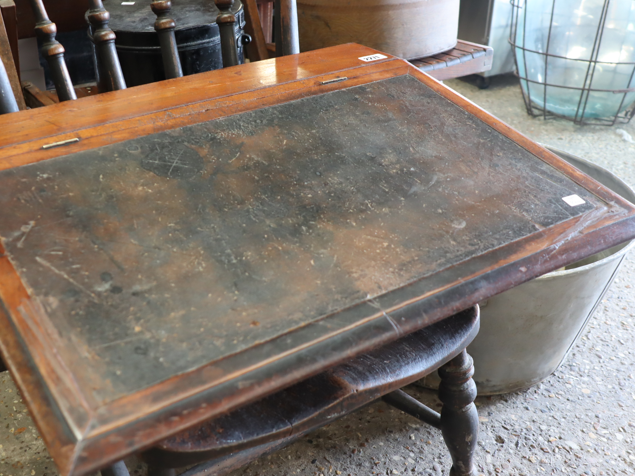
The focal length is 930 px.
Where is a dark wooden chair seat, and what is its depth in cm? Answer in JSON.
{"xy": [322, 393], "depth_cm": 108.2}
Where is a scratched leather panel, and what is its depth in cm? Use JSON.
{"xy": [259, 223], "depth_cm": 104.5}
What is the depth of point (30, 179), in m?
1.061
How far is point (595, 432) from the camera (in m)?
1.530
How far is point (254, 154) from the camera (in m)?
1.146
